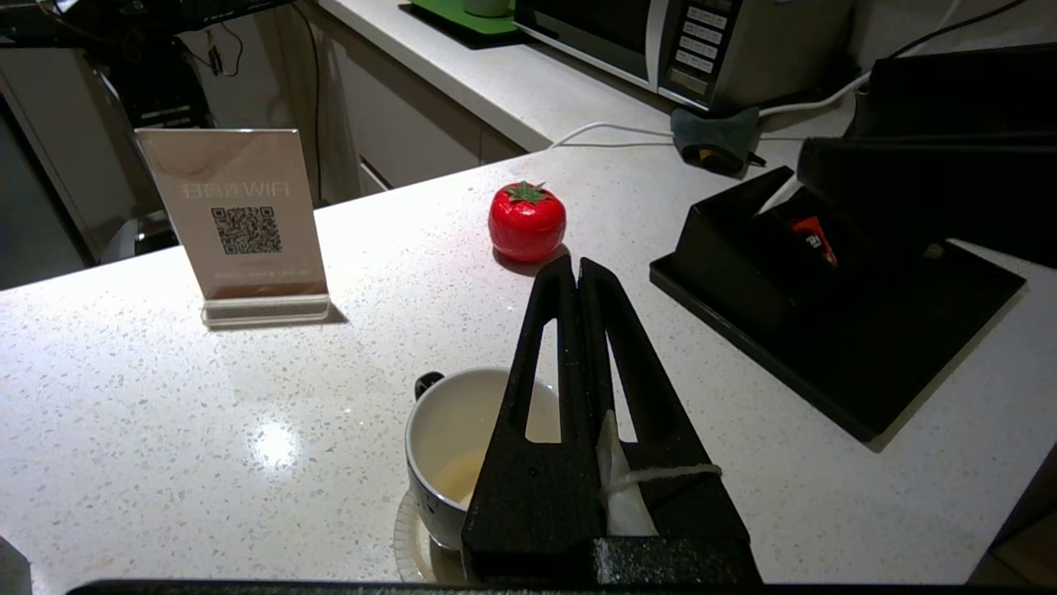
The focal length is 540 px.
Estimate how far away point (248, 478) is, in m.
0.353
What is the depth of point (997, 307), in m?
0.545
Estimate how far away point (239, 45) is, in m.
1.550
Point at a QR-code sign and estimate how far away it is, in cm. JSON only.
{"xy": [248, 228], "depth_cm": 41.6}
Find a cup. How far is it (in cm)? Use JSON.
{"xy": [460, 397], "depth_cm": 31.2}
